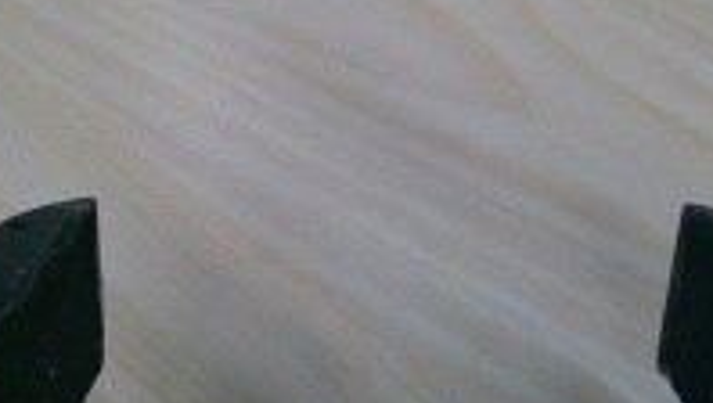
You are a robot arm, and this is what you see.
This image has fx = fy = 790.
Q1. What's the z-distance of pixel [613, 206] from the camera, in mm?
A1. approx. 136 mm

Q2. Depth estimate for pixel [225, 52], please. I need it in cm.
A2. approx. 15.5 cm

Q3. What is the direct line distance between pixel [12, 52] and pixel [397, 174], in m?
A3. approx. 0.084 m

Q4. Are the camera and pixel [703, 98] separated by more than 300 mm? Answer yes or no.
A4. no

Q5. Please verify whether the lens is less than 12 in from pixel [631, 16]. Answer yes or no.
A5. yes

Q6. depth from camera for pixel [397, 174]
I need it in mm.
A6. approx. 140 mm

